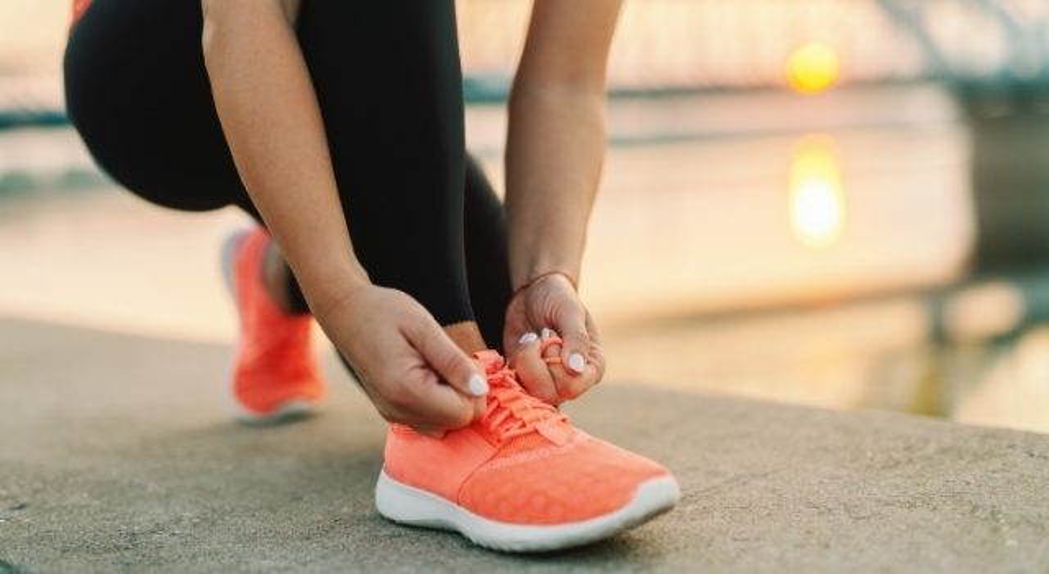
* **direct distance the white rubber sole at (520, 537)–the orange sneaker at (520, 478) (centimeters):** 5
